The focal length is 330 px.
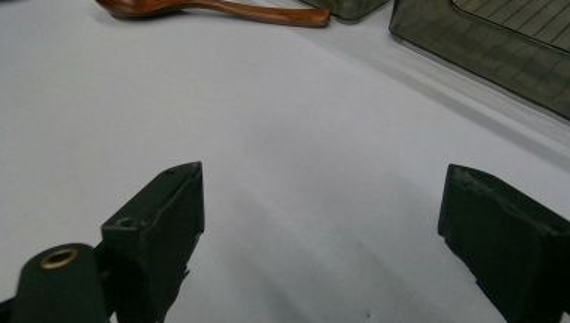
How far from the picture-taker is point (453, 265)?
119mm

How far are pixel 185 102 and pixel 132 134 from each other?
1.28 inches

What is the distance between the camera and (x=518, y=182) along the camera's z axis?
138mm

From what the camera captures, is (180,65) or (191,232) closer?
(191,232)

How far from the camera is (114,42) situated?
0.227m

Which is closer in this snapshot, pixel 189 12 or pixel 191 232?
pixel 191 232

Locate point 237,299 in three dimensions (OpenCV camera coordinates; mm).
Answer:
(-17, 49, 117)

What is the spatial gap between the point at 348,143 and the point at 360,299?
0.072 metres

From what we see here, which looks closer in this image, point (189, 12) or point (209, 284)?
point (209, 284)

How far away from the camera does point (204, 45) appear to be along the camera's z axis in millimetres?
217

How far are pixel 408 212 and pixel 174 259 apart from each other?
9.6cm

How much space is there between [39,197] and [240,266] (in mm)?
102

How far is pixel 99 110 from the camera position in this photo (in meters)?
0.185

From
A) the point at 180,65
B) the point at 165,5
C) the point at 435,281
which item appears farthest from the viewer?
the point at 165,5

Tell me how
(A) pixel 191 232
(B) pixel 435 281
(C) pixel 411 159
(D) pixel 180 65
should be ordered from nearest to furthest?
1. (A) pixel 191 232
2. (B) pixel 435 281
3. (C) pixel 411 159
4. (D) pixel 180 65

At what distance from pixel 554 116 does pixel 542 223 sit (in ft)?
0.435

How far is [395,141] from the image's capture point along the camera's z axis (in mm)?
157

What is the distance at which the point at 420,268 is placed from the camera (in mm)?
119

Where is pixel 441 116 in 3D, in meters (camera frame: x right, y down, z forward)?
(0.080, -0.023, 0.165)

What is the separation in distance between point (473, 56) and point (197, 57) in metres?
0.163

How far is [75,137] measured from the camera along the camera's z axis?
17.3cm

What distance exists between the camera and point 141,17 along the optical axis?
24.8cm

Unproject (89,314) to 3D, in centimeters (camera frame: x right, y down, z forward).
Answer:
(-2.8, 2.2, 4.8)
